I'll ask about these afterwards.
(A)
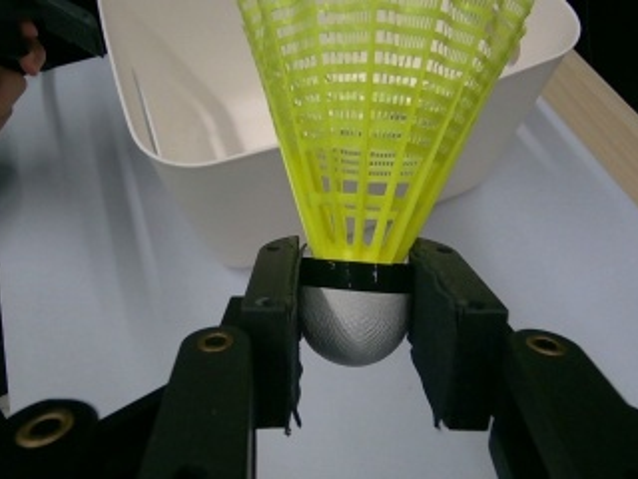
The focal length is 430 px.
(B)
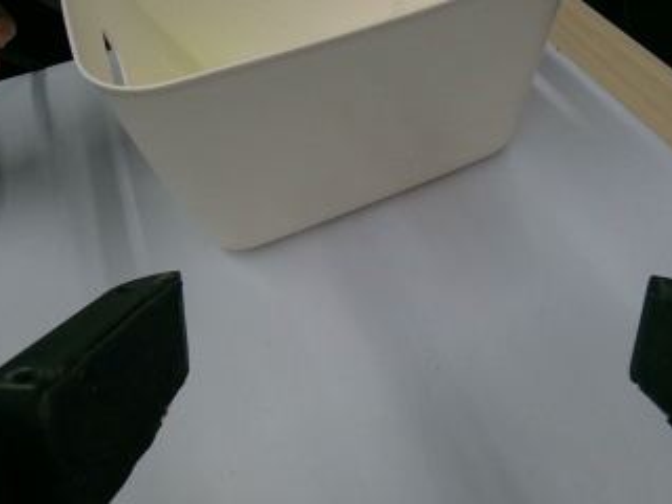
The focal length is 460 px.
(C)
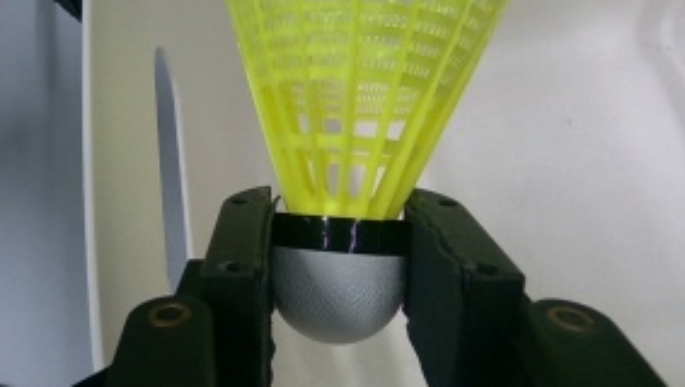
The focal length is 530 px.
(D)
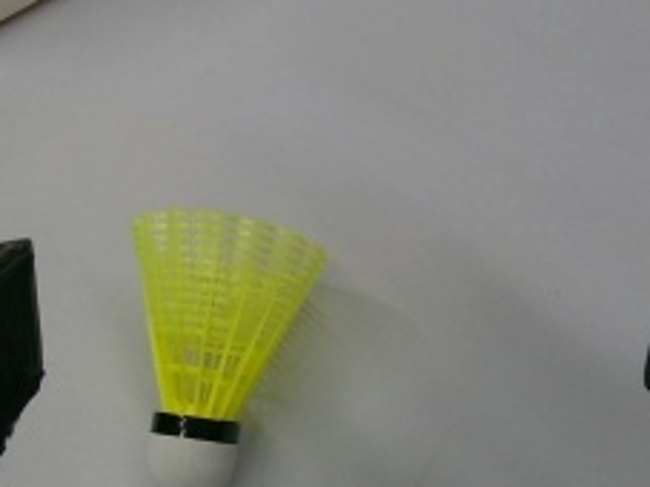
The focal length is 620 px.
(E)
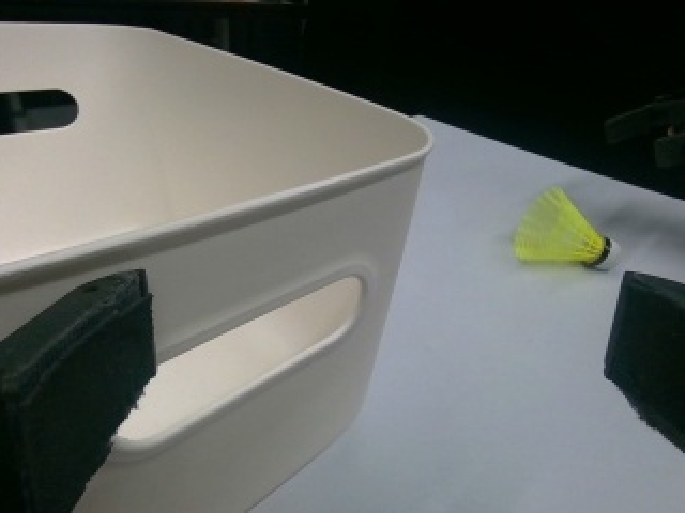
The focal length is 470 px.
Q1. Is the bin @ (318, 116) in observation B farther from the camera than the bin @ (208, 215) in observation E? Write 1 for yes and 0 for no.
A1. 1

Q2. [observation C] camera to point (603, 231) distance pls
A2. approx. 24.2 centimeters

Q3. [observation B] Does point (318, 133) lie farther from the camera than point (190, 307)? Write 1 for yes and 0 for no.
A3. 0

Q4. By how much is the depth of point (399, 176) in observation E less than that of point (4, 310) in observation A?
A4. 17.1 centimeters

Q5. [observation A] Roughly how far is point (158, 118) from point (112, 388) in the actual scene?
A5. approx. 19.3 centimeters

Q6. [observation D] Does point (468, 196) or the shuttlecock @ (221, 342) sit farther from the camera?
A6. point (468, 196)

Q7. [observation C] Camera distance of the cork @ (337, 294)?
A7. approx. 8.8 centimeters

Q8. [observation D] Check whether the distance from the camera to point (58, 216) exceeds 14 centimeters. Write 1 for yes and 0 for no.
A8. 1

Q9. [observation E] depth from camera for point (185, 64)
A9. approx. 27.7 centimeters

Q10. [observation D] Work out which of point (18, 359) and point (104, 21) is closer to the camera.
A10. point (18, 359)

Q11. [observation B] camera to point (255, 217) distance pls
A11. approx. 28.4 centimeters

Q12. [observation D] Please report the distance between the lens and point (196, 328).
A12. approx. 17.9 centimeters

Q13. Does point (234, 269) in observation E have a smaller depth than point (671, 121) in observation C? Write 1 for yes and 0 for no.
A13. 1

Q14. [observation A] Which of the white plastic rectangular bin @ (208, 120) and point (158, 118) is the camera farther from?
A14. the white plastic rectangular bin @ (208, 120)

